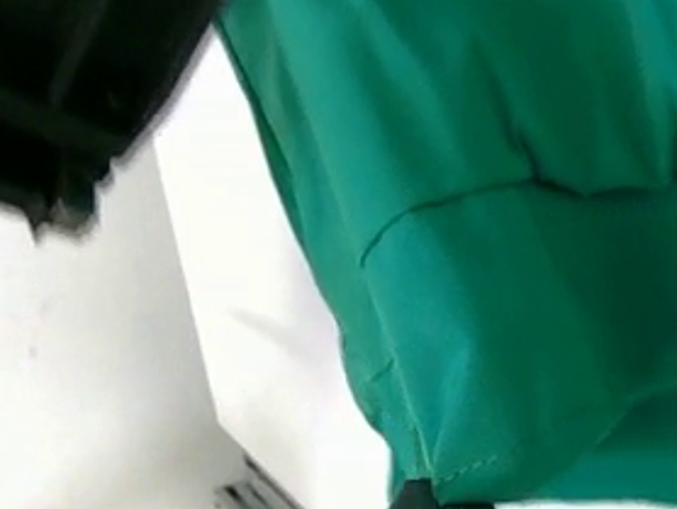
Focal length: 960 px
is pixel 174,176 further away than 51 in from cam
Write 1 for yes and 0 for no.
0
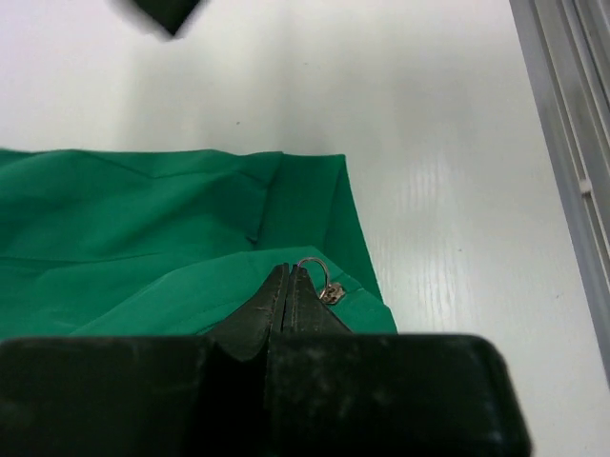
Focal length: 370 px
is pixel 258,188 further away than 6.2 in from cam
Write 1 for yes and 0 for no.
1
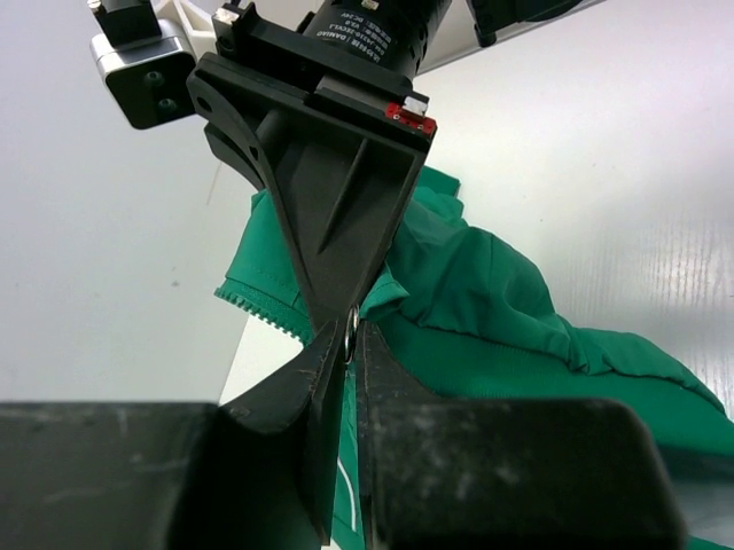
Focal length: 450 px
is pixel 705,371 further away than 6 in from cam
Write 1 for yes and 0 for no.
1
